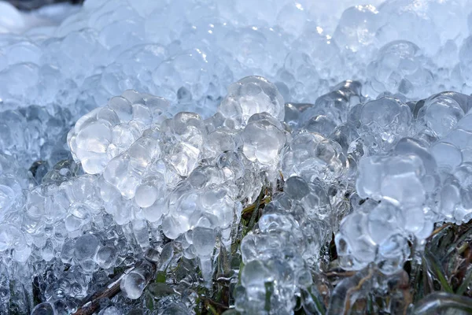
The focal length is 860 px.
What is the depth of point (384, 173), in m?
0.355
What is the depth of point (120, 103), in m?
0.456
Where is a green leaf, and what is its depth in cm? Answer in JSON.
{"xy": [437, 270], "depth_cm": 37.3}
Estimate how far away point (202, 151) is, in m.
0.432
